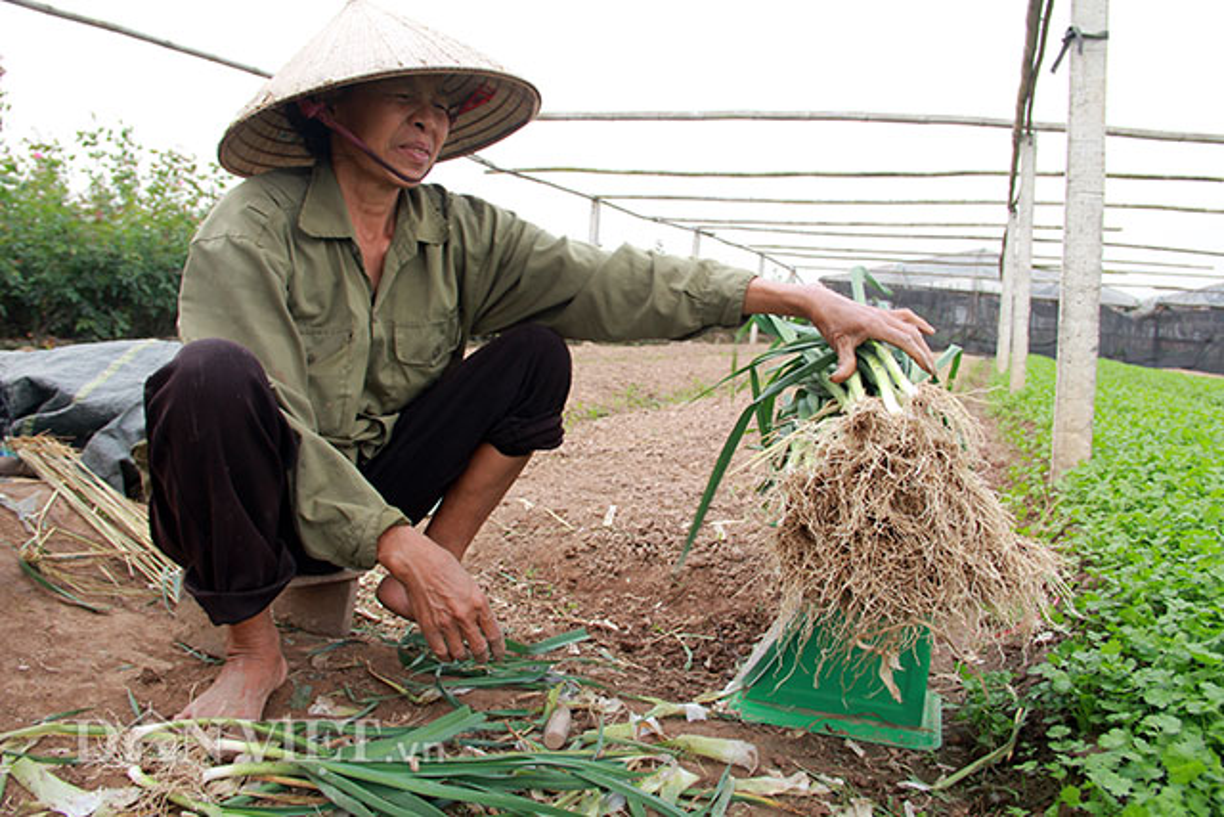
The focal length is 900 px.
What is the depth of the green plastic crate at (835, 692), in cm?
168.6
